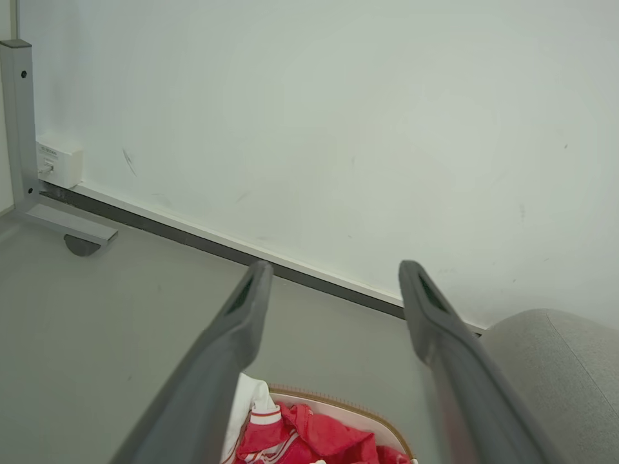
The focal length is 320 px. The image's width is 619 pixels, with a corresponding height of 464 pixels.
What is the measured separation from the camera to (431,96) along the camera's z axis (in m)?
0.630

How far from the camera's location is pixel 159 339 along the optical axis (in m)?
0.609

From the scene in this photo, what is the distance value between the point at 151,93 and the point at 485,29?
2.184 feet

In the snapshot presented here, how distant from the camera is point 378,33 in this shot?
1.926 feet

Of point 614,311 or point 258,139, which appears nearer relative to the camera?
point 258,139

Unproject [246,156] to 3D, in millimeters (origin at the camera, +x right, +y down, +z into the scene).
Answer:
(-139, -169, 726)

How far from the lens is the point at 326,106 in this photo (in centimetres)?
65.8

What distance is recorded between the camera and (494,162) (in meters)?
0.682

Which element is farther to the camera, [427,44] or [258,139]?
[258,139]

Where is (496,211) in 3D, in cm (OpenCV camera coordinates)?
(45.6, -5.2, 73.9)

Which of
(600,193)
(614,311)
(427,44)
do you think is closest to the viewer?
(427,44)

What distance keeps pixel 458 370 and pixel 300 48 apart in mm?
667

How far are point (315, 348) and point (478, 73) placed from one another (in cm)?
67.7

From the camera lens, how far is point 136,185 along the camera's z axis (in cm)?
78.4

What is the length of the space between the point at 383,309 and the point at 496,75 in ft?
2.104

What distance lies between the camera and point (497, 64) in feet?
1.933

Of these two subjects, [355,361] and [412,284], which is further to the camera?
[355,361]

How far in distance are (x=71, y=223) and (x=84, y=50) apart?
34.6cm

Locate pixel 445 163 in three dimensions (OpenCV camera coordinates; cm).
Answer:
(30.7, -15.4, 69.3)

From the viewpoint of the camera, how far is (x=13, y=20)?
50.0cm

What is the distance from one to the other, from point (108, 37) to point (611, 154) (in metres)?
1.079

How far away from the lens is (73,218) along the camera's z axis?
26.86 inches

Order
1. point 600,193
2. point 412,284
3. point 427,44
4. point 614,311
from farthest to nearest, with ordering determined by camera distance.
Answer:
point 614,311 > point 600,193 > point 427,44 > point 412,284
